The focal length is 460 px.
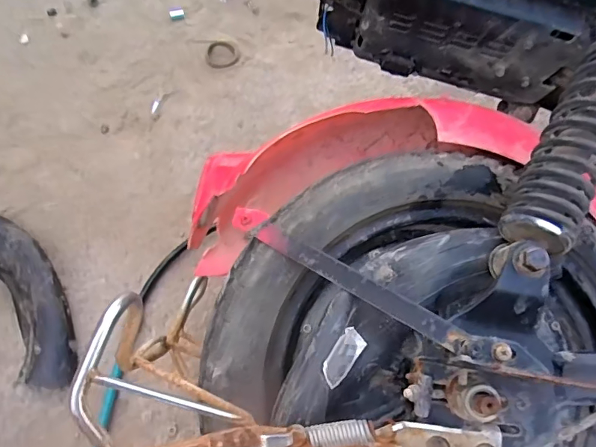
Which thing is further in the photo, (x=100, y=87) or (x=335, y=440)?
(x=100, y=87)

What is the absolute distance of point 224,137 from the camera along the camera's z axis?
0.666 metres

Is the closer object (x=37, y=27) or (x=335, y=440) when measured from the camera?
(x=335, y=440)

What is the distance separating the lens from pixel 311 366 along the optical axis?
0.298m

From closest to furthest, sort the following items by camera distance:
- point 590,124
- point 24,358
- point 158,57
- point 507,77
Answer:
1. point 590,124
2. point 507,77
3. point 24,358
4. point 158,57

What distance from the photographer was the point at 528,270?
0.950ft

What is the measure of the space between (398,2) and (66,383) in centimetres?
51.6

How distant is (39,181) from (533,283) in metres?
0.626

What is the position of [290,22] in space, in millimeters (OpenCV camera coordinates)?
(-13, -332, 759)

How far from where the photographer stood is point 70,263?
1.920ft

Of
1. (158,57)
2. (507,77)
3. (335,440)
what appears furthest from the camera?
(158,57)

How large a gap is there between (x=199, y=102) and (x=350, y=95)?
23.3cm

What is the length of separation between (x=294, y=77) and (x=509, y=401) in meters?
0.557

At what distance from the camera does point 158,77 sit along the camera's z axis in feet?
2.320

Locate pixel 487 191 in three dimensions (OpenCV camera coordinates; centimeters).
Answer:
(14.8, -2.5, 36.2)

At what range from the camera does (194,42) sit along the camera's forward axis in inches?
29.06

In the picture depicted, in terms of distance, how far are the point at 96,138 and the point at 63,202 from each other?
0.111m

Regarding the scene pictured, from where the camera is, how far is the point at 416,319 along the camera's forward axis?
0.977 feet

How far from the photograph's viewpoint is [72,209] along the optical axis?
0.612 m

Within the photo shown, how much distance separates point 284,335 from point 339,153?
8.36 inches

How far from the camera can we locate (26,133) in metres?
0.680

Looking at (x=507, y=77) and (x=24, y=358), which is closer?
(x=507, y=77)

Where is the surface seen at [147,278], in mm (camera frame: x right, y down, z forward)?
(-190, 69, 573)
